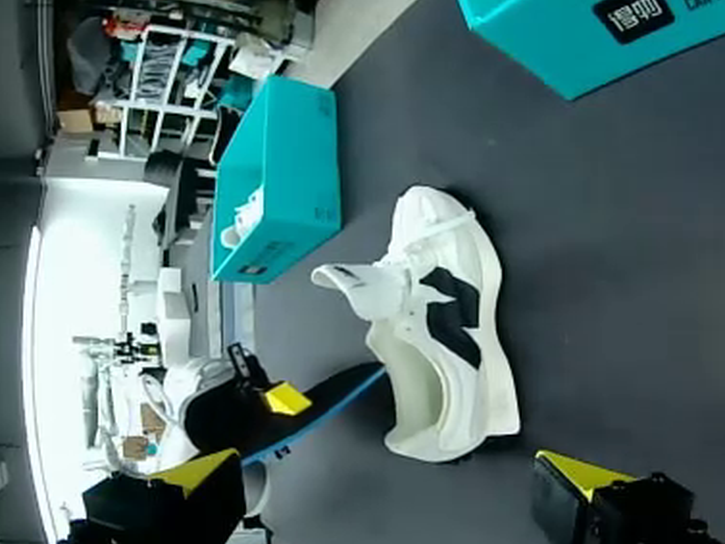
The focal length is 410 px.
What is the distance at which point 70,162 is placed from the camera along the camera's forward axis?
410.1cm

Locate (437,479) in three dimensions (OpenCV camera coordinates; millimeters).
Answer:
(87, 246, 429)

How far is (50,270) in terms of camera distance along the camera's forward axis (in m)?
3.72

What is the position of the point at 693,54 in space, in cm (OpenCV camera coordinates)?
(26.7, -19.3, 21.4)

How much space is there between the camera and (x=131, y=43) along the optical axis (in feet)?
8.65

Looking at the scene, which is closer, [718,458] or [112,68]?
[718,458]

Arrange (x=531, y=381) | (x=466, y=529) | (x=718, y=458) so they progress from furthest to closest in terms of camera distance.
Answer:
(x=466, y=529)
(x=531, y=381)
(x=718, y=458)

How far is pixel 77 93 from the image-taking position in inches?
136.96

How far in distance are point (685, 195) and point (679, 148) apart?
39 millimetres

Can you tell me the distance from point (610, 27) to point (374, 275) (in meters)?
0.29

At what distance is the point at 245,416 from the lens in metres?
0.39

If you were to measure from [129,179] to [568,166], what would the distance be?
533.3 centimetres

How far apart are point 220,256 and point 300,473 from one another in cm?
51.8

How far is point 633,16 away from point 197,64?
12.855ft

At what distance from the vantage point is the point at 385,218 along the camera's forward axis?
0.56 meters

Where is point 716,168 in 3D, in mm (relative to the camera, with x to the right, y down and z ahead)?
(260, -87, 208)

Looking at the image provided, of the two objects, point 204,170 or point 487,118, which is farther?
point 204,170

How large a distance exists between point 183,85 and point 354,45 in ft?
6.93

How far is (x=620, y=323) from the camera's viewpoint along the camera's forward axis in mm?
275

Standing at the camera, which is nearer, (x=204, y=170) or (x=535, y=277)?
(x=535, y=277)

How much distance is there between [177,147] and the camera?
461.0 centimetres

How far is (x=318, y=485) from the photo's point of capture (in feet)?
2.26

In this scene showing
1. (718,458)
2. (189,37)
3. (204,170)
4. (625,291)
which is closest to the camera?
(718,458)
